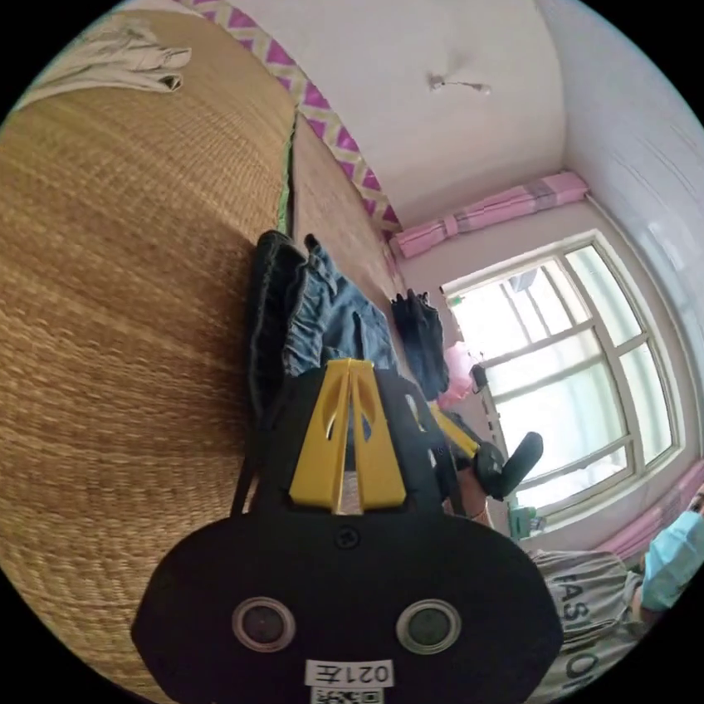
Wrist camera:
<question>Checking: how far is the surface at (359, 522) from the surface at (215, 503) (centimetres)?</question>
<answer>16.0 centimetres</answer>
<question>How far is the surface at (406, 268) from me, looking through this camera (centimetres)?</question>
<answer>241.5 centimetres</answer>
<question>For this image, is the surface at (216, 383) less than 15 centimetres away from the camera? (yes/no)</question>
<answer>no</answer>
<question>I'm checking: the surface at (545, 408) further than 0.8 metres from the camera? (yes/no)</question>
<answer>yes</answer>
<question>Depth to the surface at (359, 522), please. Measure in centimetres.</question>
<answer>5.0 centimetres</answer>
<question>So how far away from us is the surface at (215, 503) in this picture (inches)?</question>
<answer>5.5 inches</answer>
